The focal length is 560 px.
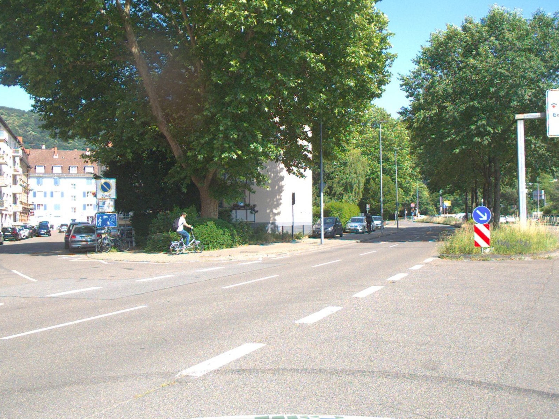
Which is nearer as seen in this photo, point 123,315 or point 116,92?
point 123,315

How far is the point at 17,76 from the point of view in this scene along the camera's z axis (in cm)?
2806

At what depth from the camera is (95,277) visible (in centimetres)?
1618

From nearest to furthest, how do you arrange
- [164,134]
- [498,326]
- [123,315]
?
1. [498,326]
2. [123,315]
3. [164,134]

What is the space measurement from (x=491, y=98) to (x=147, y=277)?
2516 cm

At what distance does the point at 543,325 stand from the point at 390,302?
2.59 metres

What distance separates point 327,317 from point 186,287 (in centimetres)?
520

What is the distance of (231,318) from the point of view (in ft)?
28.2

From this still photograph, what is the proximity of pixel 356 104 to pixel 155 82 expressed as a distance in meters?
11.7

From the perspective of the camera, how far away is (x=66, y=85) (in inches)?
1263

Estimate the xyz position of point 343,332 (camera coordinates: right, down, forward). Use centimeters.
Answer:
(83, 153, 739)

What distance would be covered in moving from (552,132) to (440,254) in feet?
37.2

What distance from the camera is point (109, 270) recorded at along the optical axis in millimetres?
18849

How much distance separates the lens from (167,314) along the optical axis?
909cm

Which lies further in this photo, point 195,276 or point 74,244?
point 74,244

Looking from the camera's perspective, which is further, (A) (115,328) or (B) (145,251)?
(B) (145,251)

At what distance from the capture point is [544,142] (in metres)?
35.0

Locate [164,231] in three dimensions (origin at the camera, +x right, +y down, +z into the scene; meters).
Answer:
(-6.06, 1.09, 29.49)

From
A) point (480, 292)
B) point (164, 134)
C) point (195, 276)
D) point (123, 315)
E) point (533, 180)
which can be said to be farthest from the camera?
point (533, 180)

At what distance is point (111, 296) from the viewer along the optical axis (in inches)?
461

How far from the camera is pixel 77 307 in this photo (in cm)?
1023

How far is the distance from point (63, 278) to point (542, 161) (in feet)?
107

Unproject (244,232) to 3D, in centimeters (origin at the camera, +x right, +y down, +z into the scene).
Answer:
(-190, 119, 3028)
